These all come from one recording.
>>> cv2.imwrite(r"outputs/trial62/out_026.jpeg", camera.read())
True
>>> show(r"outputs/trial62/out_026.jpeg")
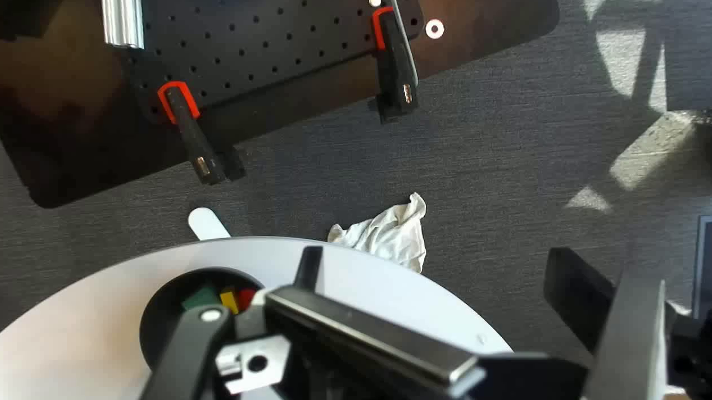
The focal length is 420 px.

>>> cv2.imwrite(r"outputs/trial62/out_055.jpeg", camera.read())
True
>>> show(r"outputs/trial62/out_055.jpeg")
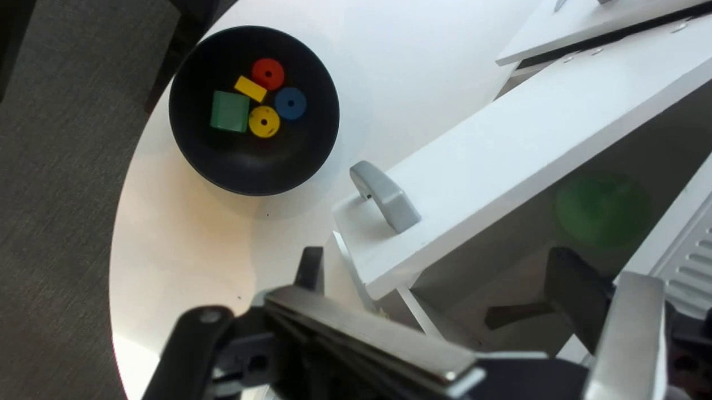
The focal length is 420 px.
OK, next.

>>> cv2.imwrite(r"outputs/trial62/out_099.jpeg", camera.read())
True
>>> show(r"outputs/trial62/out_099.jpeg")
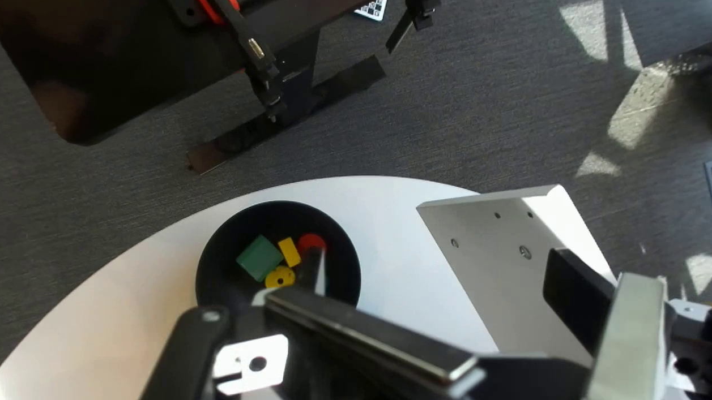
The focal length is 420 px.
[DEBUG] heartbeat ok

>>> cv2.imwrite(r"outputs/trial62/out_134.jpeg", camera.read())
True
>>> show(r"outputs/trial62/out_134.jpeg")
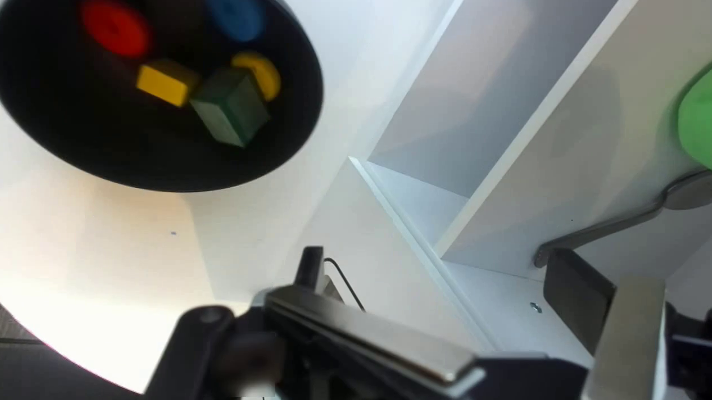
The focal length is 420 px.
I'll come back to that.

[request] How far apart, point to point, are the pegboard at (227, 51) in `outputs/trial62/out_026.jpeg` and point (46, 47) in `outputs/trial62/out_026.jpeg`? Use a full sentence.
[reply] As the crow flies, the pegboard at (227, 51) in `outputs/trial62/out_026.jpeg` to point (46, 47) in `outputs/trial62/out_026.jpeg` is 0.175 m.
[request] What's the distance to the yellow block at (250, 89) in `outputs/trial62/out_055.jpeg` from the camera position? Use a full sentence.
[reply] Along the camera's viewing axis, the yellow block at (250, 89) in `outputs/trial62/out_055.jpeg` is 0.450 m out.
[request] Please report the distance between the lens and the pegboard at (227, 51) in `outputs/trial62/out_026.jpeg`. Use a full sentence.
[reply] The pegboard at (227, 51) in `outputs/trial62/out_026.jpeg` is at a depth of 0.417 m.
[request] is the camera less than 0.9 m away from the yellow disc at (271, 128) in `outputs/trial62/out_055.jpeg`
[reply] Yes.
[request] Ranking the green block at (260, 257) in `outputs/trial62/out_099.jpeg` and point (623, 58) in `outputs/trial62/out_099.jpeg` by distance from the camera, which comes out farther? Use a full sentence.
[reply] Between the green block at (260, 257) in `outputs/trial62/out_099.jpeg` and point (623, 58) in `outputs/trial62/out_099.jpeg`, the one lying at greater depth is point (623, 58) in `outputs/trial62/out_099.jpeg`.
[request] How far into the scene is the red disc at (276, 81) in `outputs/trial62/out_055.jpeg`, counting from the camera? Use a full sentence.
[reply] The camera's distance to the red disc at (276, 81) in `outputs/trial62/out_055.jpeg` comes out to 0.466 m.
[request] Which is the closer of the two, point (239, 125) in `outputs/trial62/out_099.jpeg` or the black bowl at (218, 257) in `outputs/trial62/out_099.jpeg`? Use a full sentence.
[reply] Depth-wise, of point (239, 125) in `outputs/trial62/out_099.jpeg` and the black bowl at (218, 257) in `outputs/trial62/out_099.jpeg`, the nearer is the black bowl at (218, 257) in `outputs/trial62/out_099.jpeg`.
